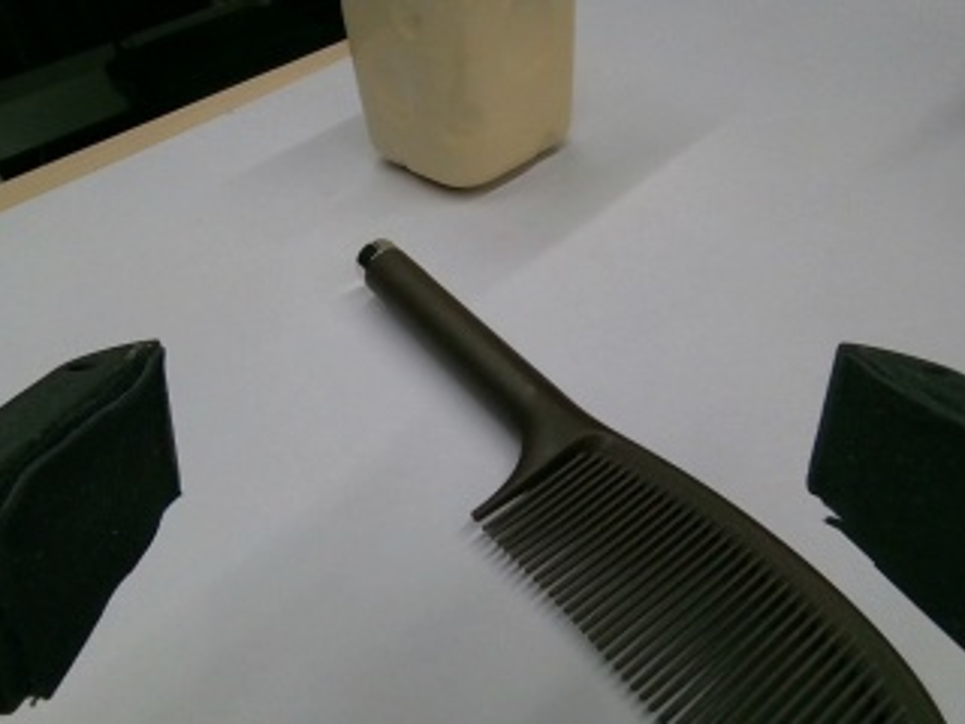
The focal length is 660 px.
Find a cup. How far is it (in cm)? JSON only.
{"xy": [462, 82], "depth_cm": 26.3}
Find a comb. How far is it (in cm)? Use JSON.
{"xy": [652, 544], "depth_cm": 16.0}
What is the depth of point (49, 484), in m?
0.067
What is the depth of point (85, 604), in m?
0.072
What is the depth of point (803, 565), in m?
0.150
